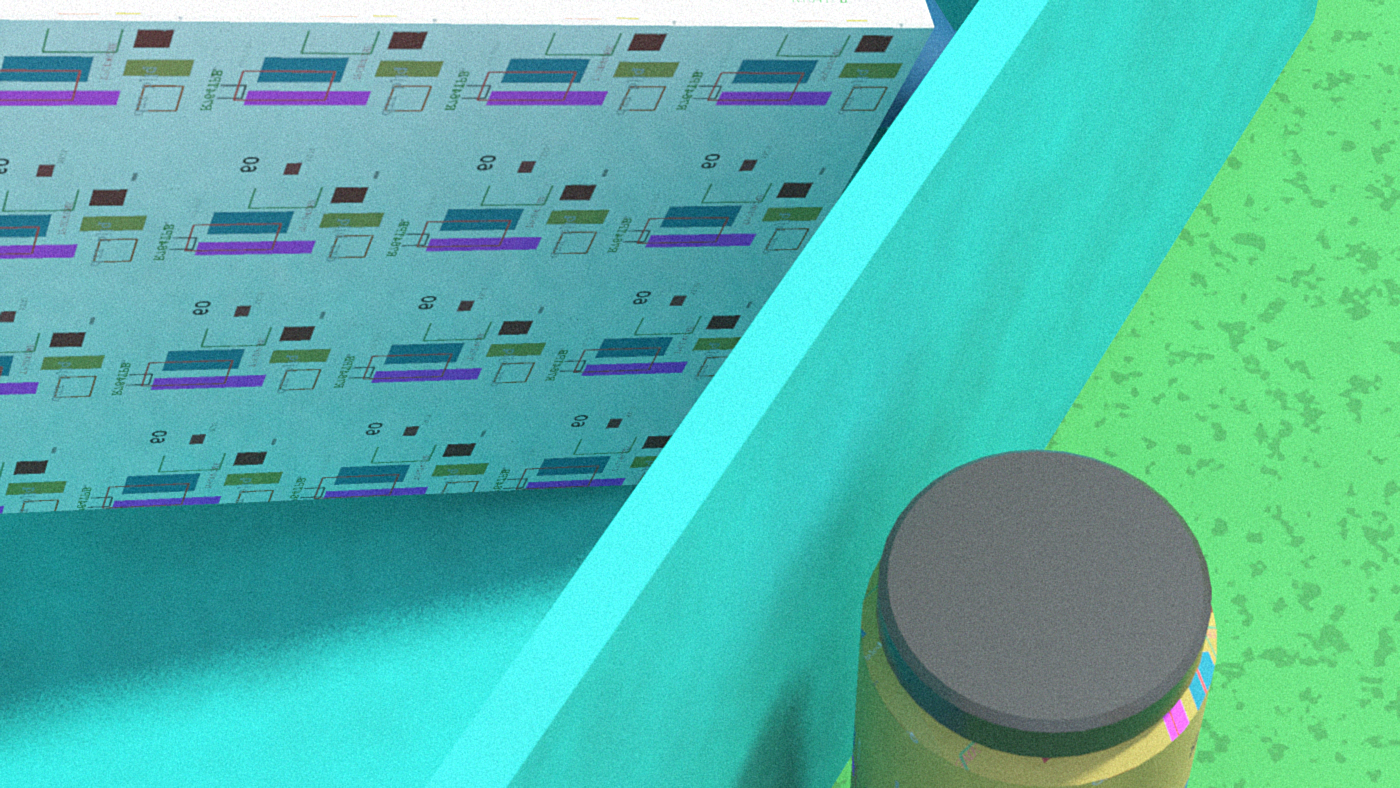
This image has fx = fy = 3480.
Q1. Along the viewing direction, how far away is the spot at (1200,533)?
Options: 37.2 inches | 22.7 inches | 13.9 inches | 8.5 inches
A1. 37.2 inches

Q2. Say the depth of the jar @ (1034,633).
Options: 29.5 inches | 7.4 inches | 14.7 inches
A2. 29.5 inches

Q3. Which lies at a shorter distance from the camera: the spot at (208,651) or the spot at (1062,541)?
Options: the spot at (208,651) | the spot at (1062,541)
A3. the spot at (1062,541)

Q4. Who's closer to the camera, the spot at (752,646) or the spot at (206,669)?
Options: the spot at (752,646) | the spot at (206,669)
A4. the spot at (752,646)

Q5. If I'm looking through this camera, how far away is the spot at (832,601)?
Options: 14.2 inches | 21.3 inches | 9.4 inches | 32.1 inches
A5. 32.1 inches

